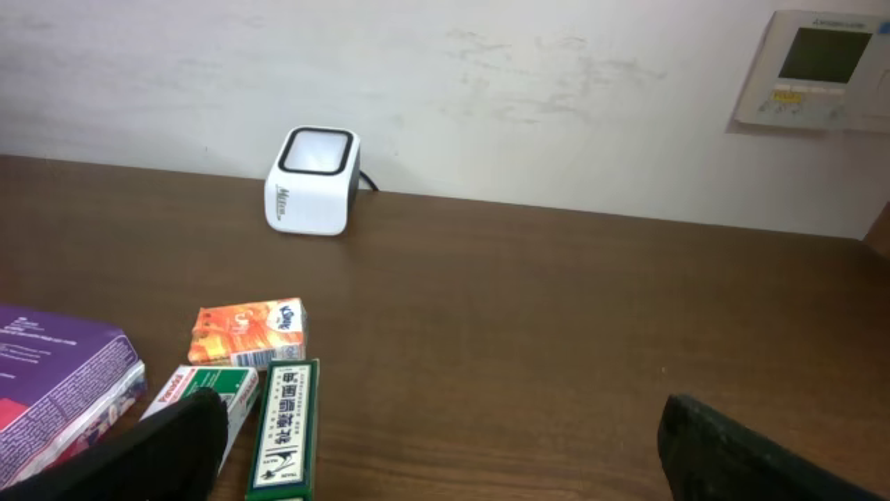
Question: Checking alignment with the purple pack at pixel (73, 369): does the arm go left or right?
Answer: Left.

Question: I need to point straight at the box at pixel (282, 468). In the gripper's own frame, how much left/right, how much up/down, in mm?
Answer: Left 82 mm; down 127 mm.

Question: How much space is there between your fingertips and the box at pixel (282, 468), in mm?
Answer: 176 mm.

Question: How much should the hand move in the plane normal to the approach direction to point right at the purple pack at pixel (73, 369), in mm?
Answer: Left 201 mm; down 90 mm.

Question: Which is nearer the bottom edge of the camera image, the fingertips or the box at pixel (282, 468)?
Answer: The box at pixel (282, 468).

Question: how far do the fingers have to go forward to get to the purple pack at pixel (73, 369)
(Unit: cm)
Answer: 12.1 cm.

